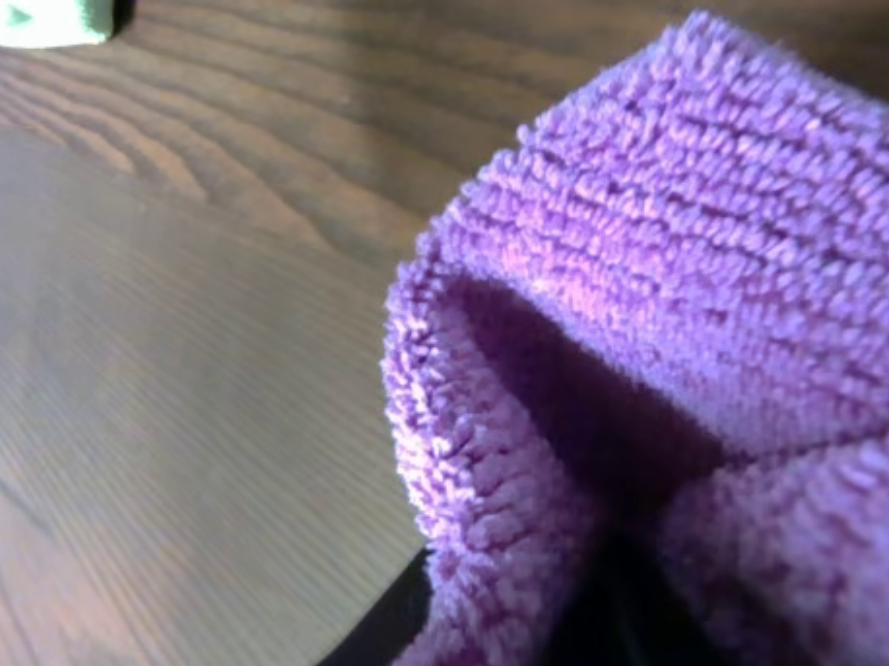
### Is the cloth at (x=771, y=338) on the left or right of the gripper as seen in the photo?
right

